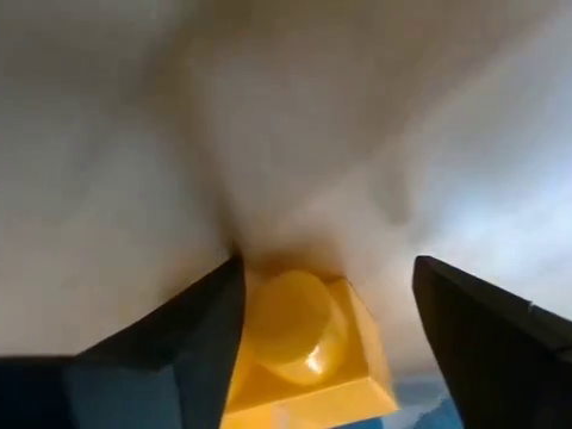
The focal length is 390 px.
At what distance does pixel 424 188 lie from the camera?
9.8 centimetres

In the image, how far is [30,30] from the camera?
0.06 m

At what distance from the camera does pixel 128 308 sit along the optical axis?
0.12 m

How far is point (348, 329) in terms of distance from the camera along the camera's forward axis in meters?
0.10

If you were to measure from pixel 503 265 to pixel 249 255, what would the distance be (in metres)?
0.09

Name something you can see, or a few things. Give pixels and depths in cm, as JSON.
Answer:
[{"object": "yellow block", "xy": [302, 340], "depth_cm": 9.1}]

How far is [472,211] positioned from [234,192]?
0.218ft

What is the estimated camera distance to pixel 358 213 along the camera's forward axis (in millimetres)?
102

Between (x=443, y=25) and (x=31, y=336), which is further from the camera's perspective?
(x=31, y=336)

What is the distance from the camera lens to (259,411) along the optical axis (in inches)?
3.89

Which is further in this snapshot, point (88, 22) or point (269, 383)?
point (269, 383)

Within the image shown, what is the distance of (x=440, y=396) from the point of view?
0.19m

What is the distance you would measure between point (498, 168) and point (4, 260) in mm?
128

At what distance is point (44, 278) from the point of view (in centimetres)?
10.7

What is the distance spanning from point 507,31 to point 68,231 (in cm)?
10.4

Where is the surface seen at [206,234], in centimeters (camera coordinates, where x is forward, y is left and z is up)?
(10.1, 2.1, -0.5)

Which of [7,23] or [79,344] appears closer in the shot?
[7,23]

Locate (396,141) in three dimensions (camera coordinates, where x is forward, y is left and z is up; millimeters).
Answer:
(86, -25, 16)
